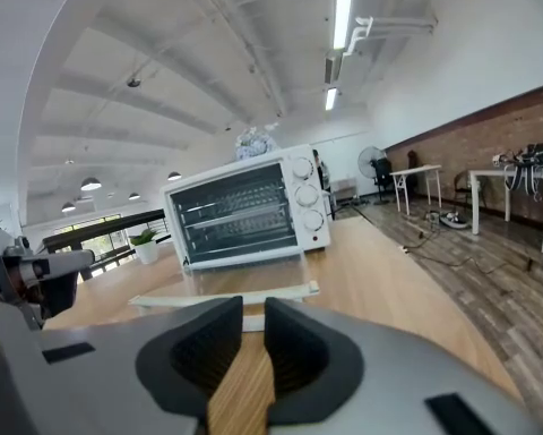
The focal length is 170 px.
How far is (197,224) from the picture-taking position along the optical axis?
1.500ft

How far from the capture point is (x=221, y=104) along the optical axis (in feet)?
12.577

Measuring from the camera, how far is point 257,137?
43.1 centimetres

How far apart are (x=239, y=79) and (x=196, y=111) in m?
1.757

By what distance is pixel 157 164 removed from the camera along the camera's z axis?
588.2 centimetres

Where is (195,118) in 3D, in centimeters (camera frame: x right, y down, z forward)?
(-236.8, -316.0, 457.5)

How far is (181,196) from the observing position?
1.427 ft

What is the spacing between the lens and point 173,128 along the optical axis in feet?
15.129

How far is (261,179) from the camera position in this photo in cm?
42.6

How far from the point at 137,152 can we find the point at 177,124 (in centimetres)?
211.3

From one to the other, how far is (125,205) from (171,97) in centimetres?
494.0

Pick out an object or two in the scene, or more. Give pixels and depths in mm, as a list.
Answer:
- oven [244,206]: 448 mm

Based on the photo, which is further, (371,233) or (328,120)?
(328,120)

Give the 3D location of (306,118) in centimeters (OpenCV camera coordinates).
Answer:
(122.6, -333.8, 526.1)

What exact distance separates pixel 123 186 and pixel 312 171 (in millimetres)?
8035

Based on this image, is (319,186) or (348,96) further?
(348,96)

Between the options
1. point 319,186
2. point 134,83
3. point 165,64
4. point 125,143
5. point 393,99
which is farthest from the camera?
point 125,143

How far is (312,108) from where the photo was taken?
5145mm
